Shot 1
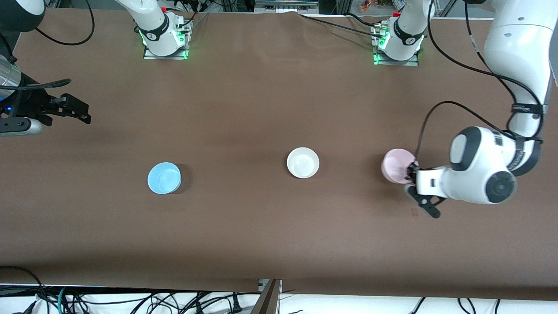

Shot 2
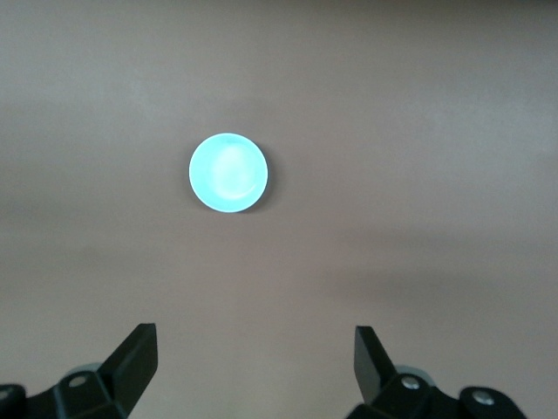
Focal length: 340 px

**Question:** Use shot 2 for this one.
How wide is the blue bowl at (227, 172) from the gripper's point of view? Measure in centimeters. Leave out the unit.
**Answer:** 12.3

